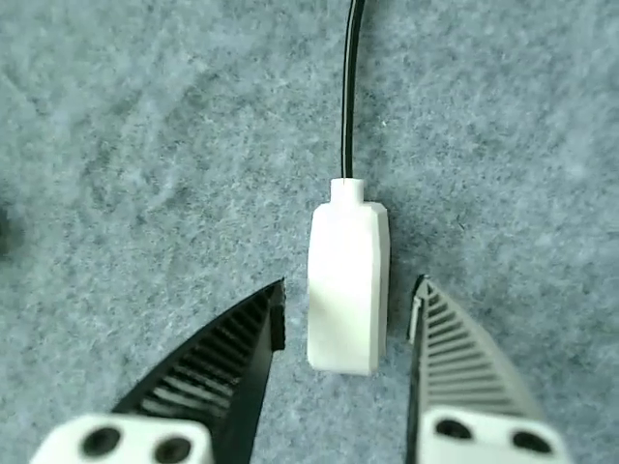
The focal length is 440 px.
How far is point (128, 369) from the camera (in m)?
0.170
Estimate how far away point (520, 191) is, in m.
0.138
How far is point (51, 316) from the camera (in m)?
0.169
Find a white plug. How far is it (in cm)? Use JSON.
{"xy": [349, 237], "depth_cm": 12.5}
